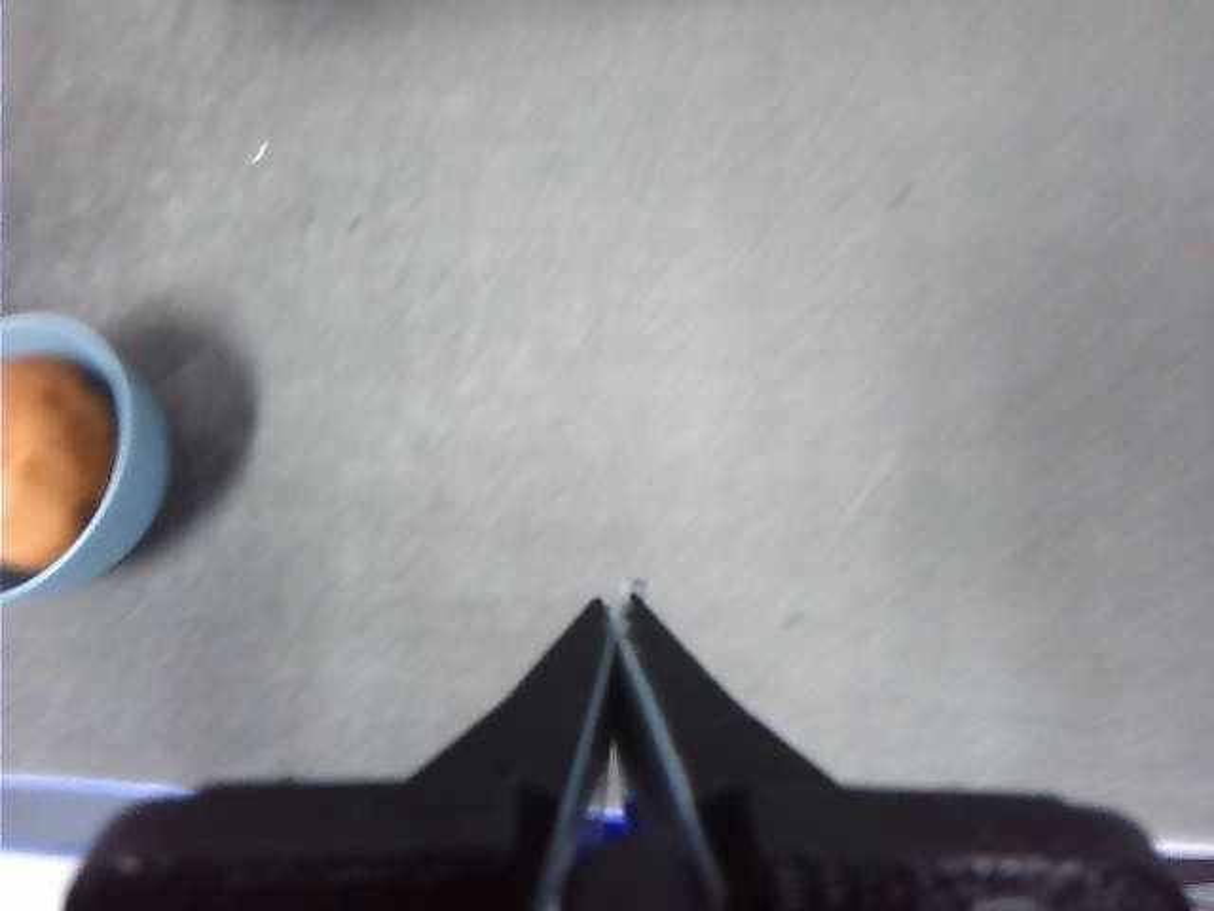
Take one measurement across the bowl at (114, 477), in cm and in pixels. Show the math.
True size ≈ 10.2 cm
Edge pixels: (86, 325), (86, 581)
Size in the image = 581 - 325 = 256 px
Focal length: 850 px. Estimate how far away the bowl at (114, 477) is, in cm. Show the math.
Depth = focal length × true size / size in the image = 850 × 10.2 / 256 = 33.9 cm
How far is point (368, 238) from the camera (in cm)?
39.3
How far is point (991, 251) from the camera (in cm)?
34.9
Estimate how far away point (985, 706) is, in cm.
30.3
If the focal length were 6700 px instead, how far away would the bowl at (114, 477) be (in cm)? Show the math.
Depth = focal length × true size / size in the image = 6700 × 10.2 / 256 = 267.0 cm
